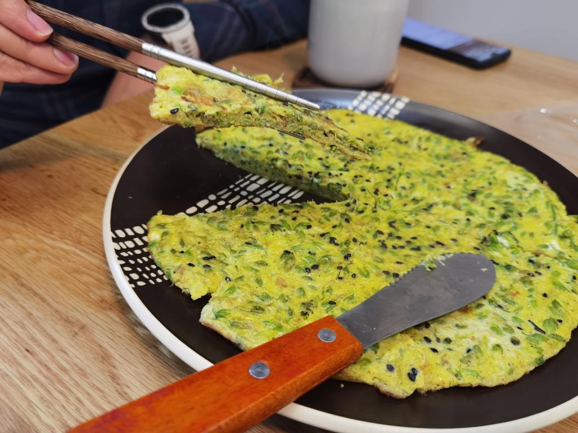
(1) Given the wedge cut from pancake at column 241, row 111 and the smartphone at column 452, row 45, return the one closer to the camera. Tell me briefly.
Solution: The wedge cut from pancake, it seems.
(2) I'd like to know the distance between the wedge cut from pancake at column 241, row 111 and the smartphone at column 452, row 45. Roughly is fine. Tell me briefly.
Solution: Looks like 362 mm.
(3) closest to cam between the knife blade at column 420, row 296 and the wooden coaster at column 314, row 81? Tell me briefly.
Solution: Closer: the knife blade
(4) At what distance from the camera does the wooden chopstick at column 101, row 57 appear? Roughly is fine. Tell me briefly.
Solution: About 417 mm from the camera.
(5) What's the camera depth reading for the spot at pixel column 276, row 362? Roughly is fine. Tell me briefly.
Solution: 327 mm.
